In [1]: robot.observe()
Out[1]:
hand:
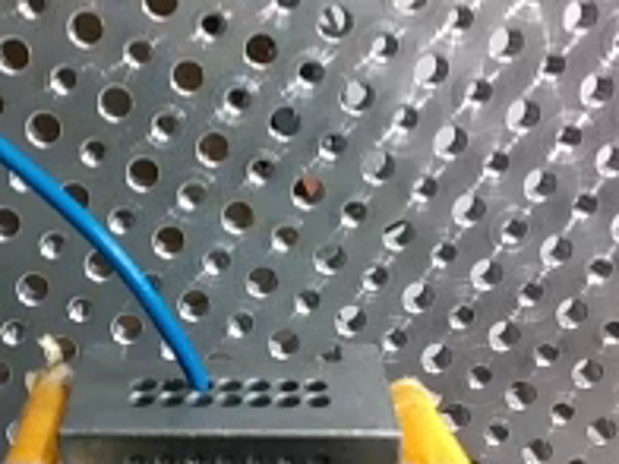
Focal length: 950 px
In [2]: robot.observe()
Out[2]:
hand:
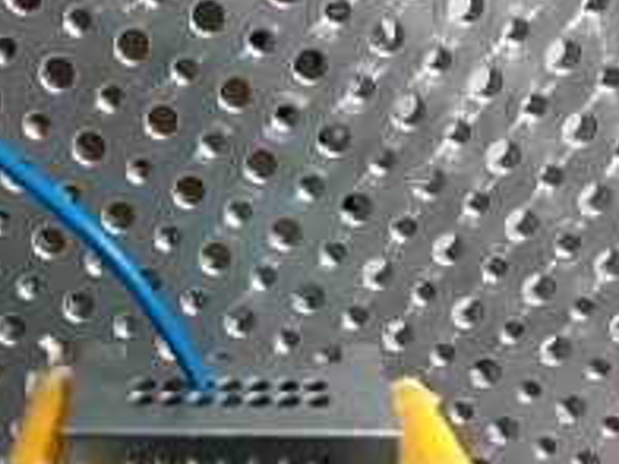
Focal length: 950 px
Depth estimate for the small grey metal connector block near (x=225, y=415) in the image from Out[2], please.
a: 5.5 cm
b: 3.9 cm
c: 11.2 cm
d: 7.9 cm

c

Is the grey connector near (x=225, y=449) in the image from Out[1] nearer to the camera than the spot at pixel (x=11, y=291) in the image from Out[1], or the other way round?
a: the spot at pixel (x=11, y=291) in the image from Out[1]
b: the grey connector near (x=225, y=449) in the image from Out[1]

b

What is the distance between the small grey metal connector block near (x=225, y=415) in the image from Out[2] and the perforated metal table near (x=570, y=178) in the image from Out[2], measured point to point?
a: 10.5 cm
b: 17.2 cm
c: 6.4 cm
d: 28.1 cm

b

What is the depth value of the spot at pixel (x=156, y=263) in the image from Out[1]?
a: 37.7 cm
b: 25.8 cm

b

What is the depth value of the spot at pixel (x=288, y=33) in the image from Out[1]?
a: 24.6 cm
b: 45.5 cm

a

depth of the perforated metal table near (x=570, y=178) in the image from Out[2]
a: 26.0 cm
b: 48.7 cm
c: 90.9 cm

a

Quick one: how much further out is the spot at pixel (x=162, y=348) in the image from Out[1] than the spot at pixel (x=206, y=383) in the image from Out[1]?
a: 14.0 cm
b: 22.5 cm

a

